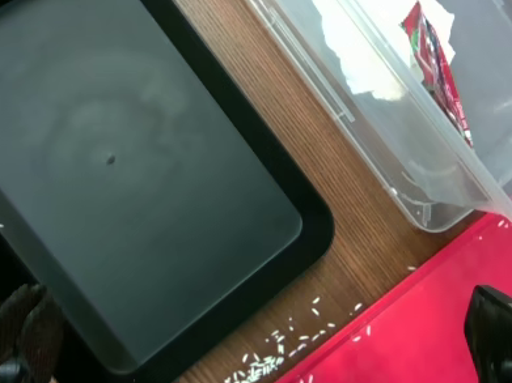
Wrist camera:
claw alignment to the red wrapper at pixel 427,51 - 108 mm to the right, 12 mm up
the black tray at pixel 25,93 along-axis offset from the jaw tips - 203 mm
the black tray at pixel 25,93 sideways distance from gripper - 161 mm to the left
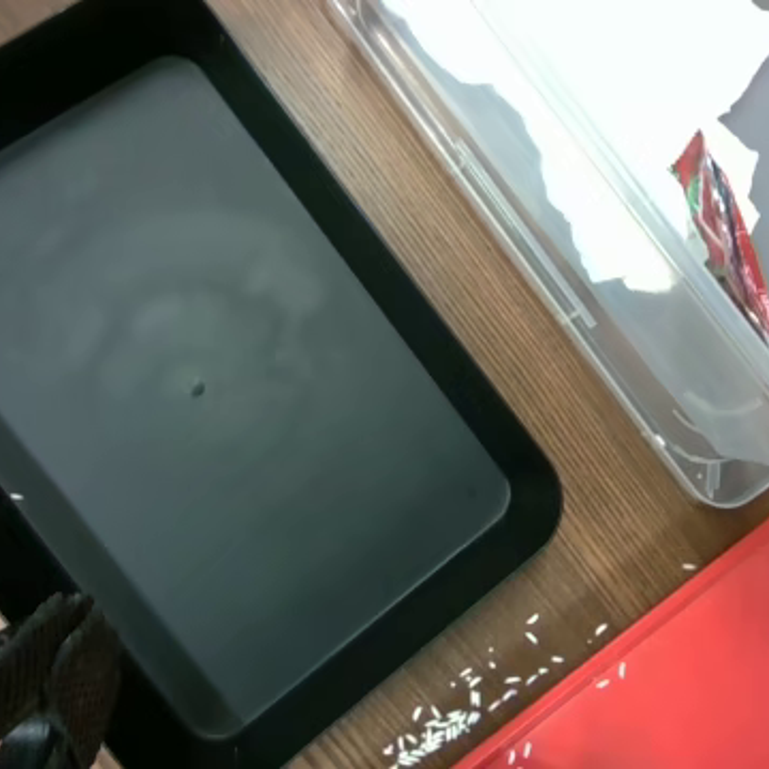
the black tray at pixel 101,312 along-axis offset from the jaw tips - 198 mm
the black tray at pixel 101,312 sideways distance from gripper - 143 mm to the left
